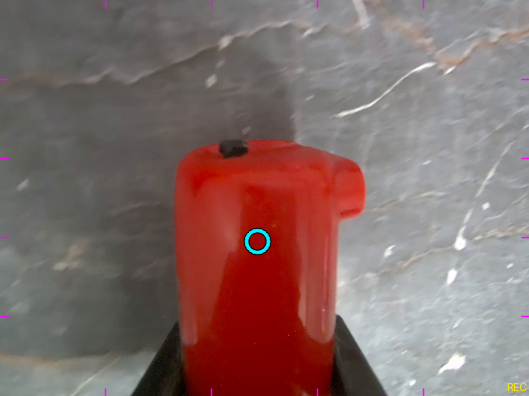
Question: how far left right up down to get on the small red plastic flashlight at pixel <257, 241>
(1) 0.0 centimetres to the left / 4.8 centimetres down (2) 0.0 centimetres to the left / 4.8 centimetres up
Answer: 2

